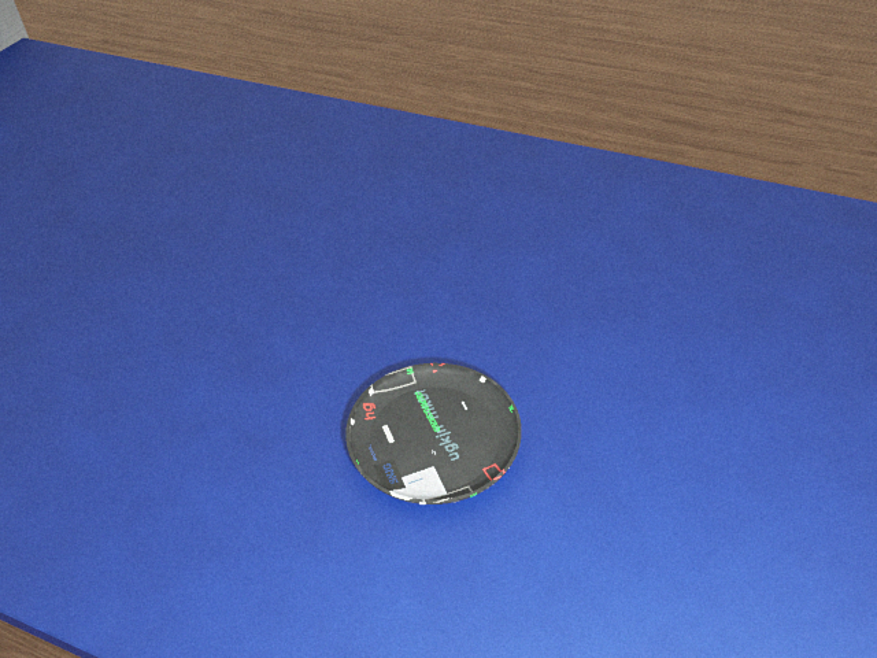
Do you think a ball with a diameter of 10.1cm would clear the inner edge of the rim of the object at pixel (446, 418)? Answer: yes
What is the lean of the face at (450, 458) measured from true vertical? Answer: 90 degrees
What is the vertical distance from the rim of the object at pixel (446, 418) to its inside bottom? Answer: 1.5cm
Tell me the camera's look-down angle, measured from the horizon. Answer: 45 degrees
